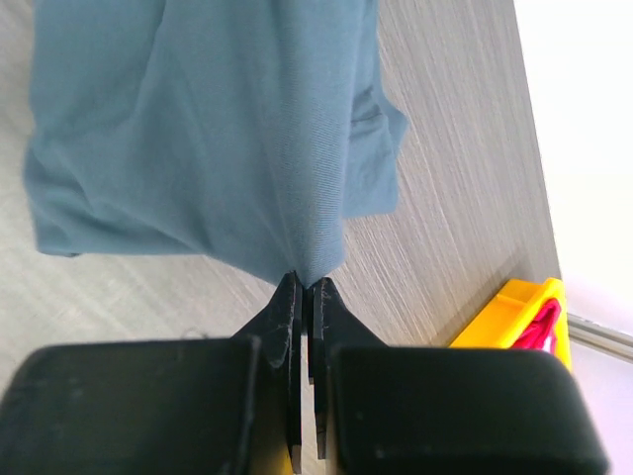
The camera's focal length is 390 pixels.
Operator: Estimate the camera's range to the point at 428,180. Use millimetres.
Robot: Roughly 398 millimetres from the viewpoint.
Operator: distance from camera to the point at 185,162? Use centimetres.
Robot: Approximately 22.1 centimetres.
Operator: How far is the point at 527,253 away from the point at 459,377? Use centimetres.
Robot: 59.2 centimetres
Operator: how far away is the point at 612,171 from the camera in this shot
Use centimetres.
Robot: That's 46.5 centimetres.
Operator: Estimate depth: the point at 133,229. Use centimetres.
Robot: I'd estimate 23.5 centimetres.
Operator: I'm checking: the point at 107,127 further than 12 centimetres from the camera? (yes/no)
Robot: yes
